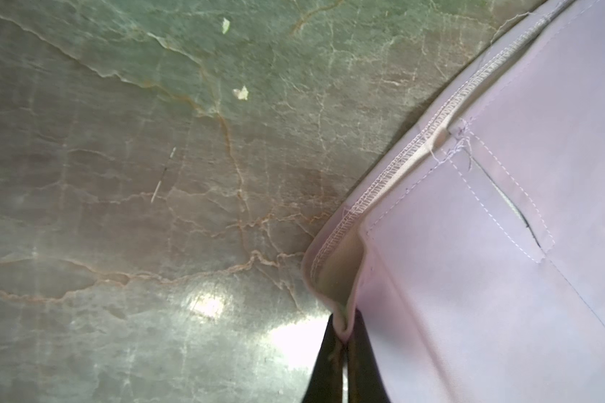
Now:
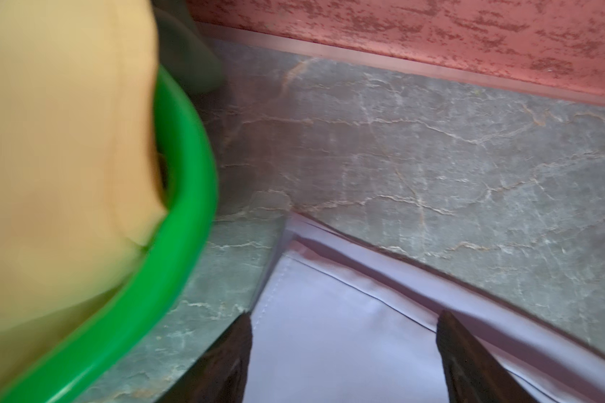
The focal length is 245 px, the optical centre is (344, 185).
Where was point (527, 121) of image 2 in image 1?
out of view
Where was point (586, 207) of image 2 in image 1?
out of view
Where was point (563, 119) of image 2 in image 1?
out of view
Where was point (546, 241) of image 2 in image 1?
out of view
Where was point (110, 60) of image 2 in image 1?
out of view
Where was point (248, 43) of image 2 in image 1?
out of view
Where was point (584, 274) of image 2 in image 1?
out of view
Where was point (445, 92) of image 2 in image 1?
out of view
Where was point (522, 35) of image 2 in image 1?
out of view
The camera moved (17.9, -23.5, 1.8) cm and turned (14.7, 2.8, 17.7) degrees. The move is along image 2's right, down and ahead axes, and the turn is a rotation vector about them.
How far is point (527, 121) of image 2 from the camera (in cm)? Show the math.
Same point in image 1: out of view, so can't triangulate
Estimated depth ≈ 25.0 cm
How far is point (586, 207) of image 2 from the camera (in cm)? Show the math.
Same point in image 1: out of view, so can't triangulate
Estimated depth ≈ 23.6 cm
